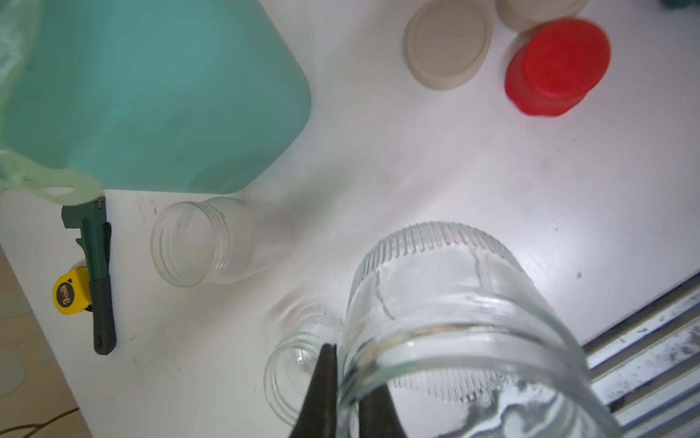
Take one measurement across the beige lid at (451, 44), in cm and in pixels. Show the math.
Physical span ≈ 8.0 cm
Edge pixels: (405, 44), (489, 44)
Span in the image = 489 − 405 = 84 px
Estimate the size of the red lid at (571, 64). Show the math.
Physical span ≈ 6.2 cm
Edge pixels: (538, 31), (593, 86)
Span in the image = √((593 − 538)² + (86 − 31)²) = 78 px
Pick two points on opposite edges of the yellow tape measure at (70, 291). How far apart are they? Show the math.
Physical span ≈ 5.9 cm
Edge pixels: (69, 271), (73, 313)
Span in the image = √((73 − 69)² + (313 − 271)²) = 42 px
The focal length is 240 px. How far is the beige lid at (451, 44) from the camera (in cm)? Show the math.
Distance from the camera = focal length × physical span ÷ span in the image = 240 × 8.0 ÷ 84 = 22.9 cm
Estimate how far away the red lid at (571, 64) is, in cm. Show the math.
Distance from the camera = focal length × physical span ÷ span in the image = 240 × 6.2 ÷ 78 = 19.1 cm
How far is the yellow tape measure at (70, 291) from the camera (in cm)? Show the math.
Distance from the camera = focal length × physical span ÷ span in the image = 240 × 5.9 ÷ 42 = 33.7 cm
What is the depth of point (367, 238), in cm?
27.6
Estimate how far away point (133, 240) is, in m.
0.361
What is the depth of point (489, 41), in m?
0.238
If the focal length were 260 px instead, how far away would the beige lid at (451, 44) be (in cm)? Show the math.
Distance from the camera = focal length × physical span ÷ span in the image = 260 × 8.0 ÷ 84 = 24.8 cm
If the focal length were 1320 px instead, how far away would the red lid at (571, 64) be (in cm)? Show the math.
Distance from the camera = focal length × physical span ÷ span in the image = 1320 × 6.2 ÷ 78 = 104.9 cm
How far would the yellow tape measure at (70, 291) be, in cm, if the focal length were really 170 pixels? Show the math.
Distance from the camera = focal length × physical span ÷ span in the image = 170 × 5.9 ÷ 42 = 23.9 cm
